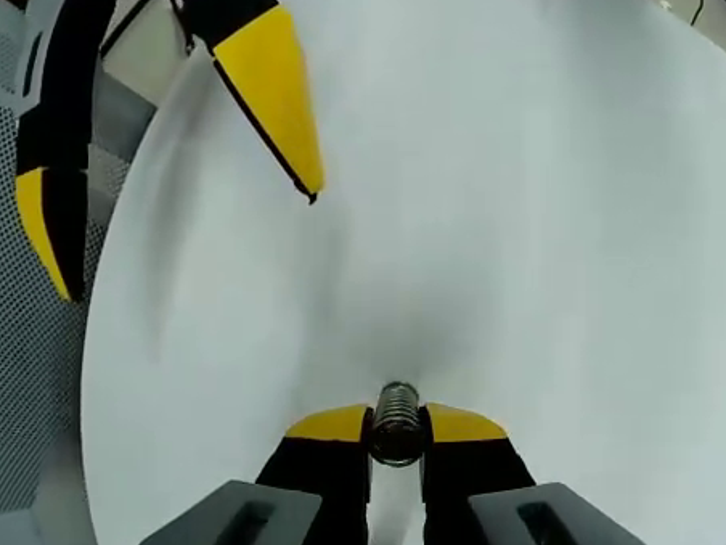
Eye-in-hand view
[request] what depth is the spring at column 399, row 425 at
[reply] Estimated at 9.6 cm.
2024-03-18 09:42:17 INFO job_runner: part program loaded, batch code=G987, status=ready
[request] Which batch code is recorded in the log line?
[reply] The batch code recorded is G987.
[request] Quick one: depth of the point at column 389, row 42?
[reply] Estimated at 17.2 cm.
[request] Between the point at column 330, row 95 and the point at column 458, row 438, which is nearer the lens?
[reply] The point at column 458, row 438.
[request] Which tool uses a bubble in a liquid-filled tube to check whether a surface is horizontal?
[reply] A spirit level uses a bubble in a liquid-filled tube to do this.
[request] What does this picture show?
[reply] A gripper with yellow-and-black fingers holds a small coiled metal spring above a white surface with a rounded edge, while another yellow-and-black gripper is visible at the upper left.
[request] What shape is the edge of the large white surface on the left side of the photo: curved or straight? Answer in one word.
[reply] Curved
